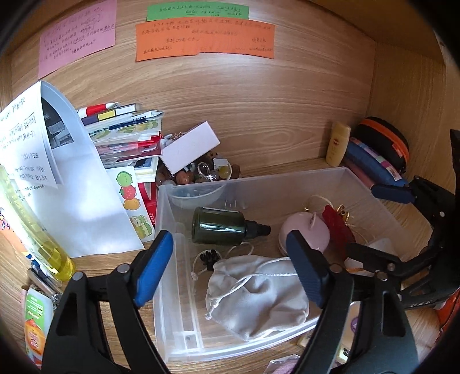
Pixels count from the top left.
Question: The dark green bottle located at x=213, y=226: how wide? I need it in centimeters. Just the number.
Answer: 3.9

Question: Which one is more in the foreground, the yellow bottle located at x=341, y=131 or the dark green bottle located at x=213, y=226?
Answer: dark green bottle

